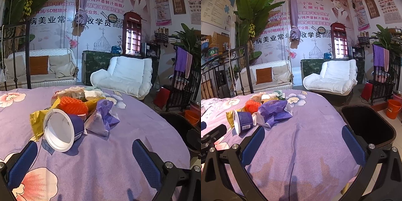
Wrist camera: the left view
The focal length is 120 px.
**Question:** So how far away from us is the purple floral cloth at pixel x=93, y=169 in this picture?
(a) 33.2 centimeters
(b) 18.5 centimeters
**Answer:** (b)

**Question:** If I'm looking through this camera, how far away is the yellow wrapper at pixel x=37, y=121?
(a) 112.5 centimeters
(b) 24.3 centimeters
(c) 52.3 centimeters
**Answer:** (b)

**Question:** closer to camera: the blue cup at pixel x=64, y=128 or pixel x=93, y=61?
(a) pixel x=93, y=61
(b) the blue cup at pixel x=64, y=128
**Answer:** (b)

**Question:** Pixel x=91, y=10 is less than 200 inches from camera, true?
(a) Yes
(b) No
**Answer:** (a)

